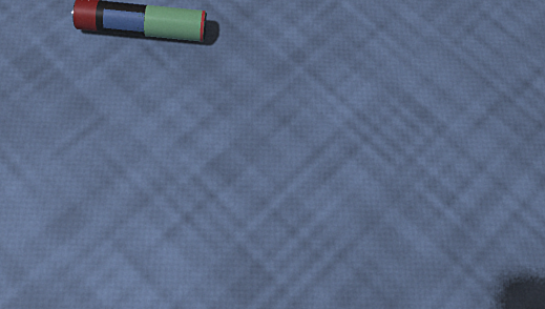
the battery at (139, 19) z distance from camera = 20.2 cm.
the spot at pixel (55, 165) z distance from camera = 18.9 cm.
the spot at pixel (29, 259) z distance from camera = 17.7 cm.
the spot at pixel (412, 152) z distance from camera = 20.4 cm.
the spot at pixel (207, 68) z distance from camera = 20.8 cm.
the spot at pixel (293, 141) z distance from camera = 20.1 cm.
